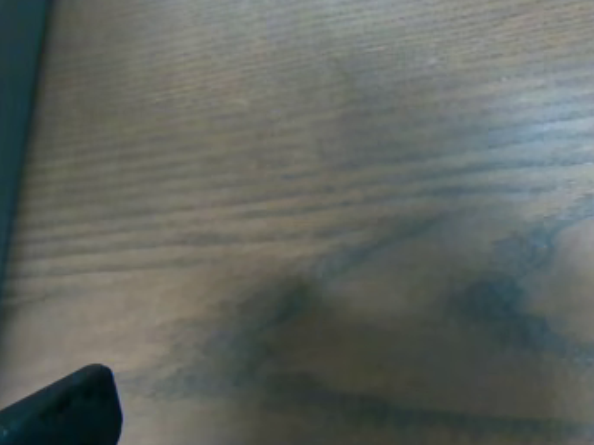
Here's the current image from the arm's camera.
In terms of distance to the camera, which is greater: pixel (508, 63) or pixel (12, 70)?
I think pixel (12, 70).
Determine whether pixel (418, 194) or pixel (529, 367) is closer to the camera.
Pixel (529, 367) sits closer.
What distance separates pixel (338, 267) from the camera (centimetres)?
It's roughly 19.9 cm from the lens.
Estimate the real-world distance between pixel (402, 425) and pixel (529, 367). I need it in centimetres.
Best guess: 4.3 cm.
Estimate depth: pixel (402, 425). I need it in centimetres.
It's 17.4 cm away.
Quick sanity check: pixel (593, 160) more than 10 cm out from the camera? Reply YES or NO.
YES.
